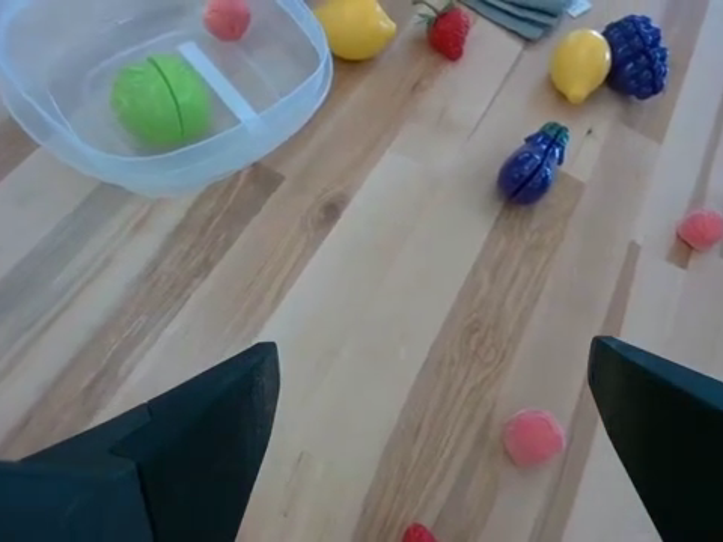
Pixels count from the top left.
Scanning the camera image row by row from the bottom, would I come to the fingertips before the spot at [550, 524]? No
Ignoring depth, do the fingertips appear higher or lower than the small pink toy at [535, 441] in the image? Higher
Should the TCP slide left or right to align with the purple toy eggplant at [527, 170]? Right
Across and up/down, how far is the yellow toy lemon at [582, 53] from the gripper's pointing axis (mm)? Right 132 mm, up 88 mm
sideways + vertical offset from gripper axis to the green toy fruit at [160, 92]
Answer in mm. Left 136 mm, up 59 mm
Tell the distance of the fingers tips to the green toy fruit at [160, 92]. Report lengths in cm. About 24.0 cm
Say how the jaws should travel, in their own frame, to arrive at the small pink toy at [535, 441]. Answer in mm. Right 67 mm, down 114 mm, forward 115 mm
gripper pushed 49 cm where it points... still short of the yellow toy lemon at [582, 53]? No
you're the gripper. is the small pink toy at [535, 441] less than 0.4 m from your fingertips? Yes
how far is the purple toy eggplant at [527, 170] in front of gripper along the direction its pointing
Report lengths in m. About 0.219 m
